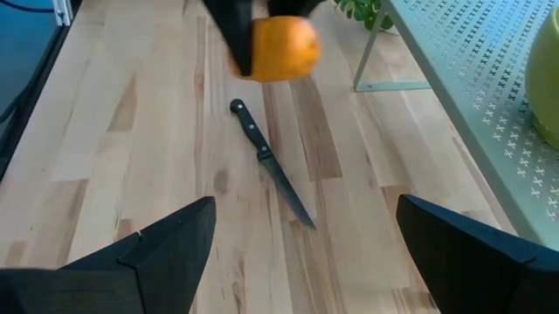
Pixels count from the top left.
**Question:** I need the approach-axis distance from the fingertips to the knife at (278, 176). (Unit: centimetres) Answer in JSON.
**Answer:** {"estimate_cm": 22.4}

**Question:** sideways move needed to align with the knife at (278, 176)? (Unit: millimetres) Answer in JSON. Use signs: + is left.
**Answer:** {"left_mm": 19}

